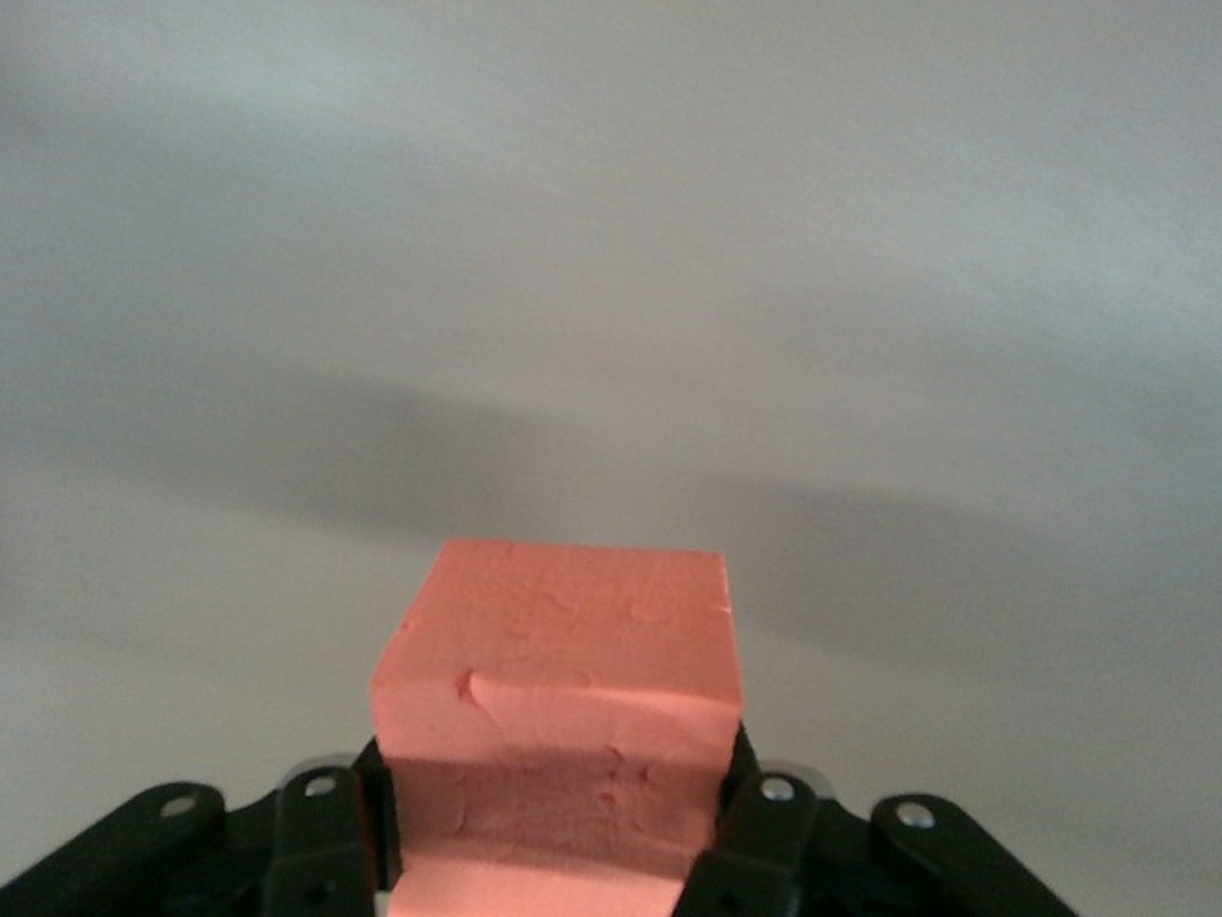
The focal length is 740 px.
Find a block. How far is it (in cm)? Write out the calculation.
Location: (558, 686)
Edges: (377, 728), (736, 728)
Apparent size = 736 − 377 = 359 px
Real size ≈ 6.0 cm
Distance from the camera = focal length × real size ÷ apparent size = 740 × 6.0 ÷ 359 = 12.4 cm
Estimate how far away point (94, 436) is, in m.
0.313
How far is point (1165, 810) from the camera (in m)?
0.323
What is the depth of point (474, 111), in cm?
25.9
